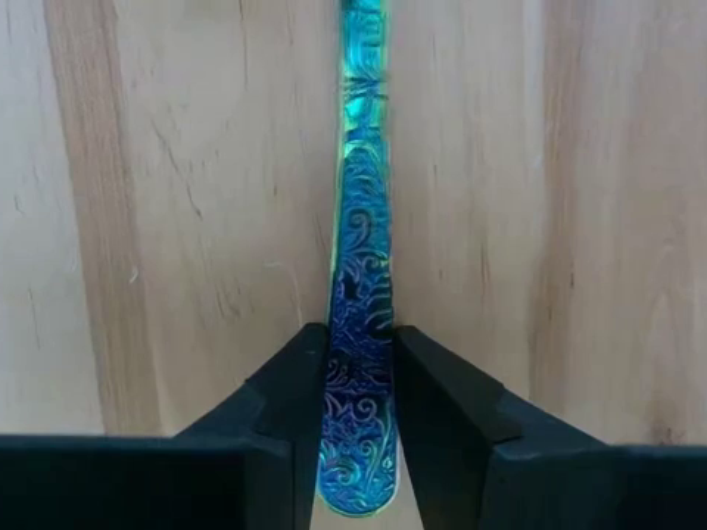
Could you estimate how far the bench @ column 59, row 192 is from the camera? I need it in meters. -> 0.098
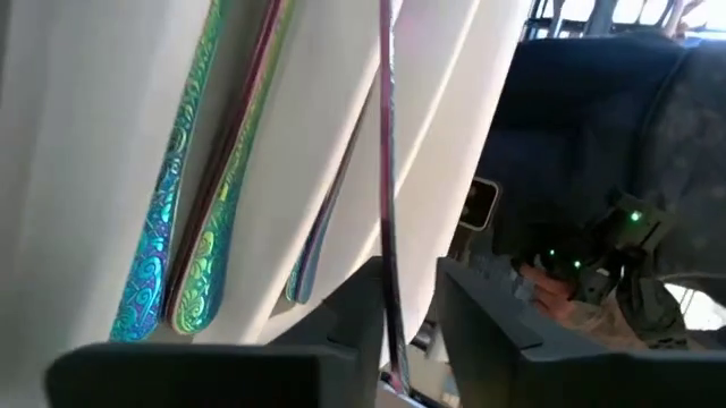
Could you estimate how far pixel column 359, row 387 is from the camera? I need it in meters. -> 0.062
